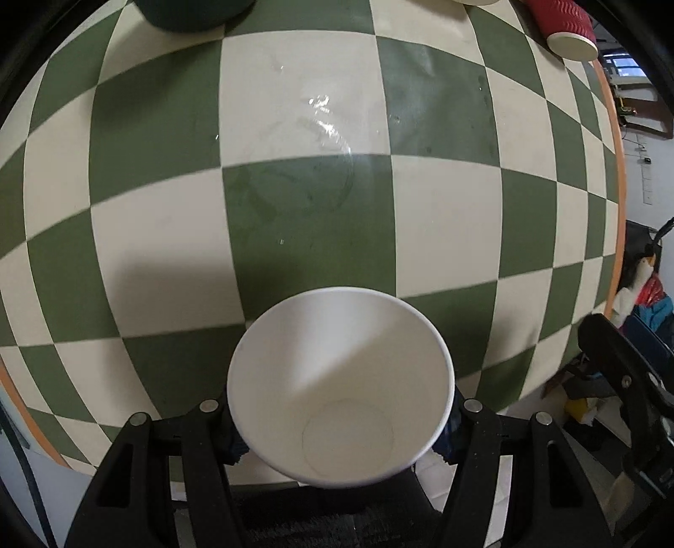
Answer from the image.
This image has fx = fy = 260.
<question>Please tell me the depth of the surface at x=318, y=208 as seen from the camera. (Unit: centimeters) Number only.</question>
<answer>10.1</answer>
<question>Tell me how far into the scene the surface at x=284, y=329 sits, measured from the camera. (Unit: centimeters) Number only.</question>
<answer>8.7</answer>
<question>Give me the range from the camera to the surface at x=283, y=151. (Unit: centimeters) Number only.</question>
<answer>9.0</answer>
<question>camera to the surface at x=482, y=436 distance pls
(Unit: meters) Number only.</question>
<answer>0.059</answer>
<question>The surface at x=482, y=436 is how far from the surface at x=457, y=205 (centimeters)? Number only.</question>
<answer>10.4</answer>
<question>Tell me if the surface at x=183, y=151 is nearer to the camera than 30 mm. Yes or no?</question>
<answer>No.</answer>
